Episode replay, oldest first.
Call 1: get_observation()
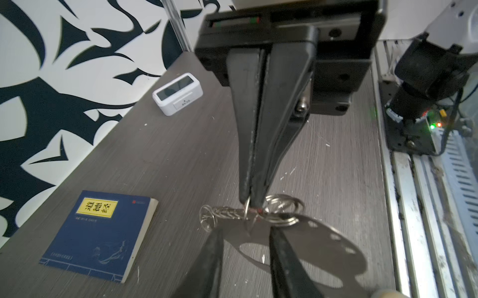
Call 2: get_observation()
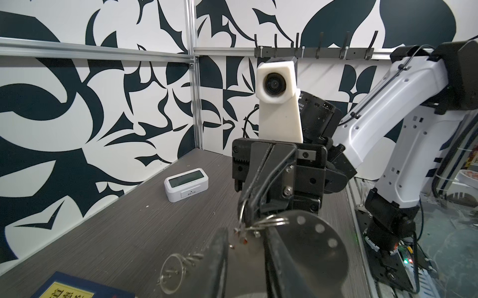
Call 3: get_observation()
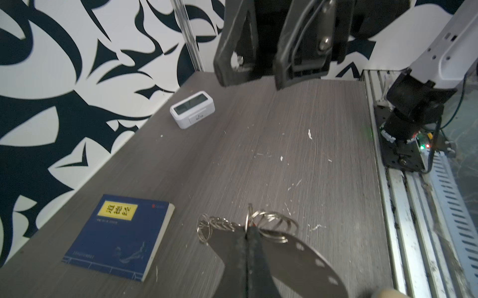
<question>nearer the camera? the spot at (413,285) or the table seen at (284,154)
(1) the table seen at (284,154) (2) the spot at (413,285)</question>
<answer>2</answer>
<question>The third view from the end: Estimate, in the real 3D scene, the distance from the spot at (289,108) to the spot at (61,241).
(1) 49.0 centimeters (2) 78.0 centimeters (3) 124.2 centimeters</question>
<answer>1</answer>
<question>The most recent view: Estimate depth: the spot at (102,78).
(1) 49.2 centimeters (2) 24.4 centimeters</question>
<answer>1</answer>
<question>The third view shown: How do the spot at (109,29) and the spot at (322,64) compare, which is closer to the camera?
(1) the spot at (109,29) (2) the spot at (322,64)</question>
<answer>2</answer>
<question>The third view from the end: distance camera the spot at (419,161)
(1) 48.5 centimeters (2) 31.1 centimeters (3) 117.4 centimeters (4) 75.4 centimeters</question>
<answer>2</answer>
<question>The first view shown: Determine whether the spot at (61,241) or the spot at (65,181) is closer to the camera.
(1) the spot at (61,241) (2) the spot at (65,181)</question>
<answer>1</answer>
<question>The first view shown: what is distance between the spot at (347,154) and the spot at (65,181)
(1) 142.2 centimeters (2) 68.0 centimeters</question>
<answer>2</answer>
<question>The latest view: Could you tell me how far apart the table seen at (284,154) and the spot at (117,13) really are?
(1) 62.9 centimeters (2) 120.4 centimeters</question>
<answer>1</answer>
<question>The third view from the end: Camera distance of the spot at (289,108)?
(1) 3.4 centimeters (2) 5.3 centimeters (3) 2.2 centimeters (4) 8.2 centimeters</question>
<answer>4</answer>
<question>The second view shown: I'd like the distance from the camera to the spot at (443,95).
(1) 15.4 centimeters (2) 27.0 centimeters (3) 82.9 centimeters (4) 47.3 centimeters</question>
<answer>2</answer>
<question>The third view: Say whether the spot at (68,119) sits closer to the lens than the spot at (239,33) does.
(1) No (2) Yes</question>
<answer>1</answer>
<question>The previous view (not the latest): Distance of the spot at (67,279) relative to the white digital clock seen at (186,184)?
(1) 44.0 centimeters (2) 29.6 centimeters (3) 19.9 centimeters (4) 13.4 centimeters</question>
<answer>2</answer>
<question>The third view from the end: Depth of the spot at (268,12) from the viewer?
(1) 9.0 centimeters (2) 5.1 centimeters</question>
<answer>1</answer>
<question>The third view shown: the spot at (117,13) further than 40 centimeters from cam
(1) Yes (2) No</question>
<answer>1</answer>
